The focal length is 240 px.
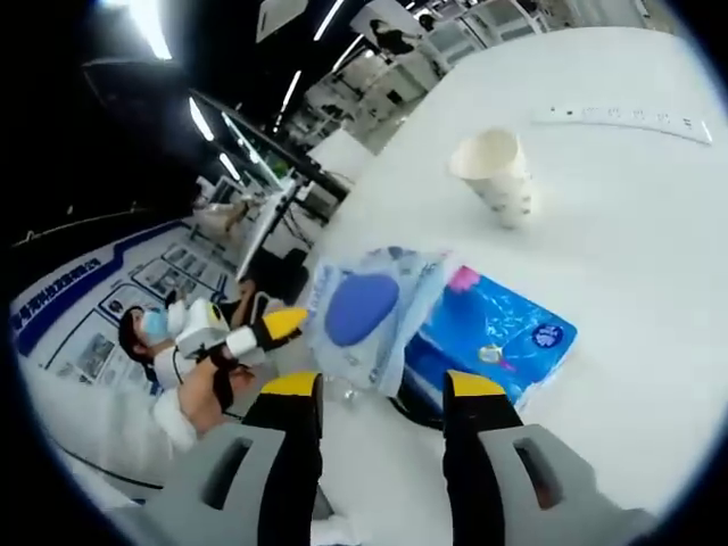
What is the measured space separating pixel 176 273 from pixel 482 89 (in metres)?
4.047

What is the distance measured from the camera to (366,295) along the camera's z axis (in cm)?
20.8

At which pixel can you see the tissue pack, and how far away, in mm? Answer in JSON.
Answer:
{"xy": [489, 336], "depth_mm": 151}

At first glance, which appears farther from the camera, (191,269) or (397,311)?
(191,269)

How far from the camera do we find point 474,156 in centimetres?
19.9

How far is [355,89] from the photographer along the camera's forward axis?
393.1 centimetres

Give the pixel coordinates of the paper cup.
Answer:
(495, 171)

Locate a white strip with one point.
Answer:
(626, 120)

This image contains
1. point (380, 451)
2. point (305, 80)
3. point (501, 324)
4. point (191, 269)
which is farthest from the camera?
point (305, 80)

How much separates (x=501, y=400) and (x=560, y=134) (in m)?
0.315

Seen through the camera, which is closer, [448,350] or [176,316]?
[448,350]

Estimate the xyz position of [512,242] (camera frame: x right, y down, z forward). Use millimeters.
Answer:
(131, -23, 207)

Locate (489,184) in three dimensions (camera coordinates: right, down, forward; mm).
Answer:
(88, -64, 167)

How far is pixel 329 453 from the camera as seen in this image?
0.226 m

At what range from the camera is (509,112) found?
301mm

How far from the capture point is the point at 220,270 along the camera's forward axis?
3.943 metres

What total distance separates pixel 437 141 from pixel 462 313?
38.1 cm

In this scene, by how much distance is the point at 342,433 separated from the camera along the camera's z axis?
0.232m

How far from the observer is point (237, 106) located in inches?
129.21

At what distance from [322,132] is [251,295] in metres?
4.309
